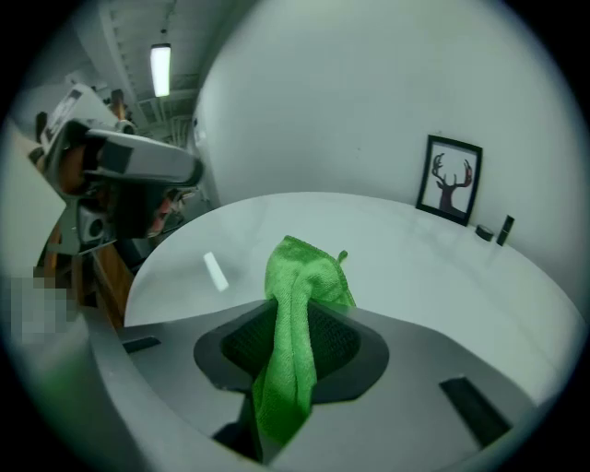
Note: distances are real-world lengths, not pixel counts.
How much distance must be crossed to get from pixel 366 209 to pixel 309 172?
0.361 meters

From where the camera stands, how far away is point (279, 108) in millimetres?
543

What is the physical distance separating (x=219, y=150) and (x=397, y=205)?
174.3cm

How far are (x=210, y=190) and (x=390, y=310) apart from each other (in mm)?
3008

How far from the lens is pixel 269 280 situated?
0.123m

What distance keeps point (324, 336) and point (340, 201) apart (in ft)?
1.173

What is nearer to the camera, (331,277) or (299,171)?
(331,277)

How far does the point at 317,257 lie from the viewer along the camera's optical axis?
0.413 ft

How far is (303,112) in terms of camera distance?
47.4cm

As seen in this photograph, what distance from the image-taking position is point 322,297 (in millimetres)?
115

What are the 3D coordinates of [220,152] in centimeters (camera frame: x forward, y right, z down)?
(132.2, -83.5, -92.3)

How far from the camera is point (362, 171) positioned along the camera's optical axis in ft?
1.385

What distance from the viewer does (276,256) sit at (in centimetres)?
13.2

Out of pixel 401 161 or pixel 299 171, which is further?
pixel 299 171

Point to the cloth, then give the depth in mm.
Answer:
(300,277), 117 mm

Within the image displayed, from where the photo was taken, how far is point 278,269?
124 millimetres

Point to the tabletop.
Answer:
(433, 277)

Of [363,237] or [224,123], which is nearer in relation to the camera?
[363,237]

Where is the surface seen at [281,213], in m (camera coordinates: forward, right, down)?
(0.343, -0.034, -0.053)
